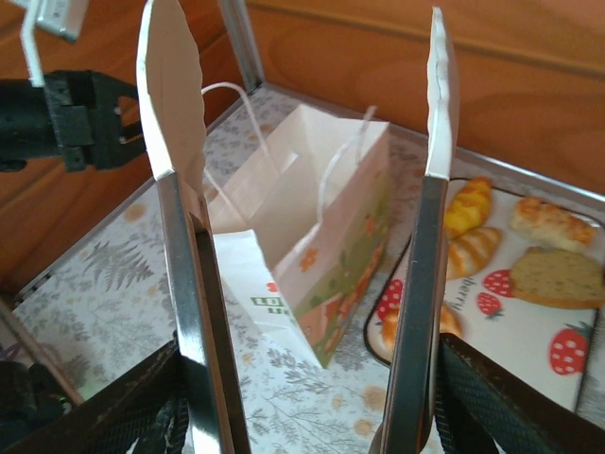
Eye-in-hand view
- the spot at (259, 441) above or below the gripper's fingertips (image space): below
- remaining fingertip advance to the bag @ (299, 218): 383 mm
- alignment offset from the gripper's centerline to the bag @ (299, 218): left: 10 mm and down: 139 mm
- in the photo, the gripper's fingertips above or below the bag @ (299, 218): below
